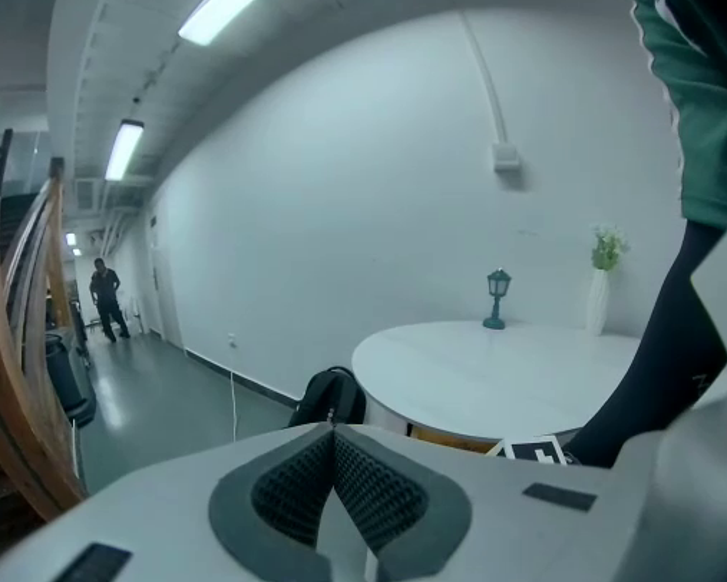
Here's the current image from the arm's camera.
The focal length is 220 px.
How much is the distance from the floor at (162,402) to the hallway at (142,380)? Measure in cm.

My estimate is 61.7 cm.

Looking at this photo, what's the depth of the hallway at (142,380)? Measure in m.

1.348 m or so.

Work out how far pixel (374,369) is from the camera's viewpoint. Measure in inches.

The camera is 16.6 in from pixel (374,369).

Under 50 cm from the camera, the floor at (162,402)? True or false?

False.

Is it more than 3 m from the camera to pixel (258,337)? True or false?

False.

